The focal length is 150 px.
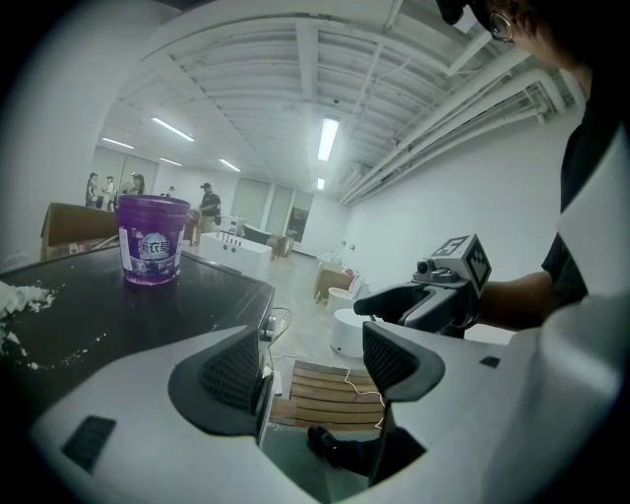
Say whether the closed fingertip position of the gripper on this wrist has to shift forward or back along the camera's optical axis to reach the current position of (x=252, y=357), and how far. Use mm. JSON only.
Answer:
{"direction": "back", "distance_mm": 38}

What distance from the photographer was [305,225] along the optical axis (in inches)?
188.93

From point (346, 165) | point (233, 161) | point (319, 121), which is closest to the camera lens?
point (319, 121)

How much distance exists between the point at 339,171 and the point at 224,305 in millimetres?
3756

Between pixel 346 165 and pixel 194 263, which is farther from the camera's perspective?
pixel 346 165

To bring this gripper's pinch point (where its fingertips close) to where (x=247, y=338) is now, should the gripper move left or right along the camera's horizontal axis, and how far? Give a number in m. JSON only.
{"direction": "left", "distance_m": 0.041}

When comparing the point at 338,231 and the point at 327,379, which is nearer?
the point at 327,379

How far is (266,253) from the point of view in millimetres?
2954

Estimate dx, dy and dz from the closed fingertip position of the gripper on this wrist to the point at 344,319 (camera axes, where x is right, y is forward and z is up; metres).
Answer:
(0.353, 1.401, -0.661)

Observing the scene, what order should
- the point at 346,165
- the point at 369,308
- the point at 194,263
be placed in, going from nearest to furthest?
the point at 369,308, the point at 194,263, the point at 346,165

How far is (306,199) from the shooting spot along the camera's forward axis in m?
4.67

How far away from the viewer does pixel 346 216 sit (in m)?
4.73

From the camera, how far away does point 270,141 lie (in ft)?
8.44

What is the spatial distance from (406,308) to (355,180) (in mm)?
3450

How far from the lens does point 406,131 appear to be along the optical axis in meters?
1.34

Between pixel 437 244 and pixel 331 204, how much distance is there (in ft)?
12.72

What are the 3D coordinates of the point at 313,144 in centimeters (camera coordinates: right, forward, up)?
(4.8, 214.5, 182.5)

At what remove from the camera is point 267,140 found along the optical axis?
2551 mm

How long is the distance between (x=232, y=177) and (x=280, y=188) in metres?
1.65

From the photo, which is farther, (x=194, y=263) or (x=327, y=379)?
(x=327, y=379)

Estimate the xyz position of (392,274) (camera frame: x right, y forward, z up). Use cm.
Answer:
(109.0, 182.9, -27.5)

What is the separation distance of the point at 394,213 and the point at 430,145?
45.18 inches

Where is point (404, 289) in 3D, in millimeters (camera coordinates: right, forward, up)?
(144, 204, -56)

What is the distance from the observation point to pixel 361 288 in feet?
7.24

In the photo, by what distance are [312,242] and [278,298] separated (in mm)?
2793

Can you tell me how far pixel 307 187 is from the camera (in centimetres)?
453.6

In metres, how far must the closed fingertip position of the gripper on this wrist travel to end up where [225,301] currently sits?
0.24
